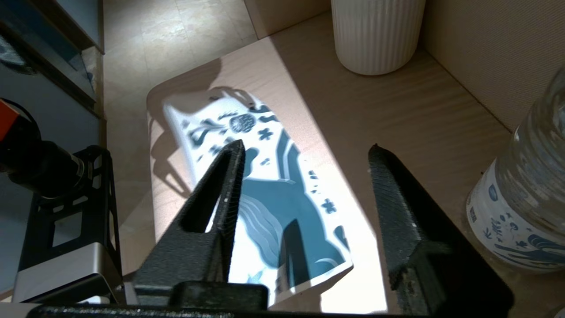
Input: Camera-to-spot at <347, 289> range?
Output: Approximately 8.4 inches.
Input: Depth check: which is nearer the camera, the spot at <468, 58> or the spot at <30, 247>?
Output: The spot at <468, 58>.
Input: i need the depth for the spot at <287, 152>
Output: Approximately 11.8 inches.
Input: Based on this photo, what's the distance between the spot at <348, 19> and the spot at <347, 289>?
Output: Approximately 9.7 inches.
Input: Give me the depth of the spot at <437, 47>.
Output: Approximately 12.0 inches.
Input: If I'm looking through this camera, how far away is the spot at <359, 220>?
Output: Approximately 9.5 inches.
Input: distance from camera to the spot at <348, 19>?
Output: Approximately 11.1 inches.
